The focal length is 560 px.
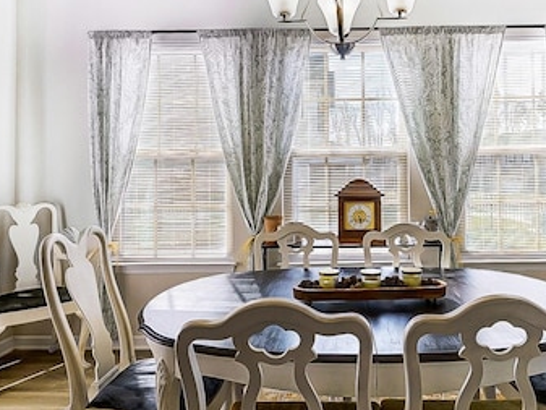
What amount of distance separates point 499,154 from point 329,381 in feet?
9.76

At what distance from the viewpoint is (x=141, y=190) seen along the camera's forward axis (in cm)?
444

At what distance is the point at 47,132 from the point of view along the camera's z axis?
447 cm

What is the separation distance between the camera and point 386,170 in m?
4.18

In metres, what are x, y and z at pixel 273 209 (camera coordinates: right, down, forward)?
(0.01, 0.03, 4.24)

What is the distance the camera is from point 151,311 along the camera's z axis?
2258 millimetres

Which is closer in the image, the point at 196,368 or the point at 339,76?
the point at 196,368

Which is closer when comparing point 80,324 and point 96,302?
point 96,302

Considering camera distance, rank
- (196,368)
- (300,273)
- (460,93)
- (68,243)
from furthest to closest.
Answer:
(460,93)
(300,273)
(68,243)
(196,368)

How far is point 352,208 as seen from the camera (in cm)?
335

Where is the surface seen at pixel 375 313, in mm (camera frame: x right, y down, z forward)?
(390, 408, 2128)

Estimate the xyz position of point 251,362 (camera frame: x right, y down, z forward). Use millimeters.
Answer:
(-48, 395, 1469)

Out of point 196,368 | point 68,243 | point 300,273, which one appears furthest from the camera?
point 300,273

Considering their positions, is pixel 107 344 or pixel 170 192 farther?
pixel 170 192

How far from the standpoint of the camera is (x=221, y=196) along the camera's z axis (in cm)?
437

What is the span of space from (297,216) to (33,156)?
6.72 ft

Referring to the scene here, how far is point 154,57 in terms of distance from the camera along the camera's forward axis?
14.2ft

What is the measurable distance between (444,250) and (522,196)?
139 cm

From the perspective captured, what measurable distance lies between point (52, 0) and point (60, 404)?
2.90 meters

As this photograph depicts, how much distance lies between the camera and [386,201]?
418cm

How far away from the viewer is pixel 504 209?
4082mm

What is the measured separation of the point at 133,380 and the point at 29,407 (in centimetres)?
147

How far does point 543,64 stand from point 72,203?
3.70 m
